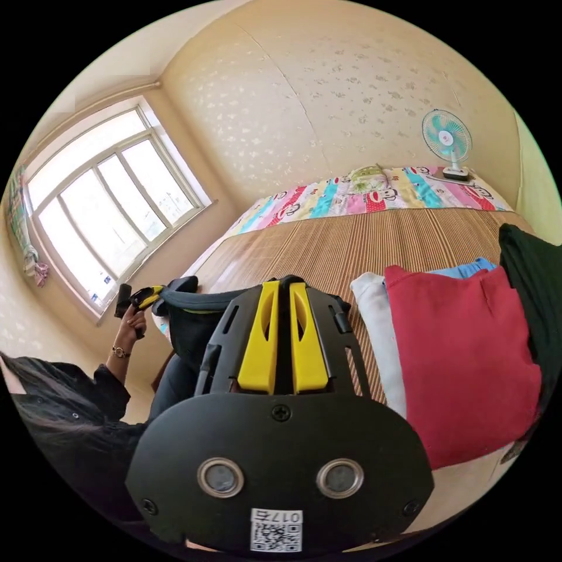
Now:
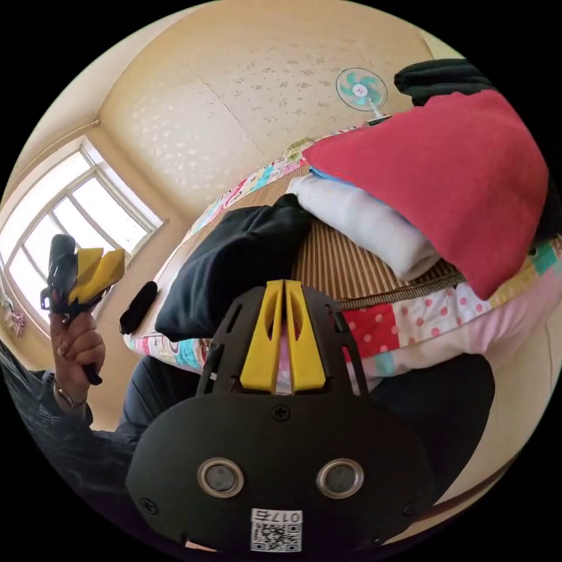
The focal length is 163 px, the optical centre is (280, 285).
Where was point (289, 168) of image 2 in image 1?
[354, 202]
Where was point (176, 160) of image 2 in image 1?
[238, 144]
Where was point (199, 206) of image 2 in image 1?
[252, 196]
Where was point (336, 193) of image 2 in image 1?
[392, 349]
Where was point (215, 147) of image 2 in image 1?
[282, 144]
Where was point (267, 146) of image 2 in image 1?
[336, 159]
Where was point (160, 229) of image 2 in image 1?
[208, 208]
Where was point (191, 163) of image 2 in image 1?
[253, 152]
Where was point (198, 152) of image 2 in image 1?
[262, 144]
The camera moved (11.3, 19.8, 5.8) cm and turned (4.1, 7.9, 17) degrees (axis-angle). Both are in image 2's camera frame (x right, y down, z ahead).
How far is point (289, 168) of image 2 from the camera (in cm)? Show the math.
In image 1: (354, 202)
Lens distortion: too large to triangulate
Depth: about 83.8 cm
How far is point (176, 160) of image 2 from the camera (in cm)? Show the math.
In image 1: (238, 144)
Lens distortion: too large to triangulate
Depth: about 126.9 cm
